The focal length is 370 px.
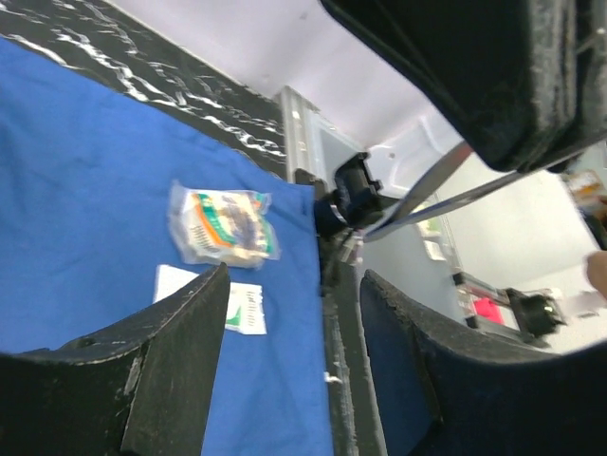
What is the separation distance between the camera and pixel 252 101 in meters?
0.629

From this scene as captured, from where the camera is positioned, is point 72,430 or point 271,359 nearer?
point 72,430

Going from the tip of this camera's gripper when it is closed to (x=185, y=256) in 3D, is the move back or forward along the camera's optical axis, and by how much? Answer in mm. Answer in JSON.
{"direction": "forward", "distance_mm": 239}

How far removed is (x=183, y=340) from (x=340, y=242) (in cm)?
50.6

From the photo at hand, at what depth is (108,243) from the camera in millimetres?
343

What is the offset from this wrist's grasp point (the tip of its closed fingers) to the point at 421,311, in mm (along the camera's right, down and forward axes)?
(35, 2, -51)

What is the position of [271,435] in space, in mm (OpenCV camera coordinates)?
(-25, 206, 372)

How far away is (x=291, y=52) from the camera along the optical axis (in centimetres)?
65.4

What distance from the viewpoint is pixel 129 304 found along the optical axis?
1.089ft

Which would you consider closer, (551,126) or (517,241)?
(551,126)

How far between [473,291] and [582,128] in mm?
928

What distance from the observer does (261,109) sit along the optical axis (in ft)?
2.084

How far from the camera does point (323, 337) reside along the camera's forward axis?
490 millimetres

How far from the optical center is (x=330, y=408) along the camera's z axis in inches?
17.58

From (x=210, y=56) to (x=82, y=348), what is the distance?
2.047 feet

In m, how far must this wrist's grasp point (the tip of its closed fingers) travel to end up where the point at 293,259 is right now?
0.357

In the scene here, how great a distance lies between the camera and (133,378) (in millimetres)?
65

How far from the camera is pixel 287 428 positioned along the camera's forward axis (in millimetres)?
389

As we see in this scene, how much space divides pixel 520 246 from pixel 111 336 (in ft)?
8.027

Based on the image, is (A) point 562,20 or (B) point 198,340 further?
(B) point 198,340

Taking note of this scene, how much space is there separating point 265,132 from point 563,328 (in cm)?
104.6

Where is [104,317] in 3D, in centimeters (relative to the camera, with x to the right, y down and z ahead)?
(-16.3, 7.4, 31.3)

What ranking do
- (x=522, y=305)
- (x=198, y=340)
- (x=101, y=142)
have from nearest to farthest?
(x=198, y=340)
(x=101, y=142)
(x=522, y=305)

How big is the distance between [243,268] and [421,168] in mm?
239

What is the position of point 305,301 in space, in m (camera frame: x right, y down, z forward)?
(0.012, 0.093, 0.488)

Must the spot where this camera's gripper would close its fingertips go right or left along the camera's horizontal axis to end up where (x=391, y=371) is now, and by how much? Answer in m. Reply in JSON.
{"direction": "right", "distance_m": 0.027}

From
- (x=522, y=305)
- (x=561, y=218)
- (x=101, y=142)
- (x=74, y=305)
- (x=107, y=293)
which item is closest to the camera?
(x=74, y=305)
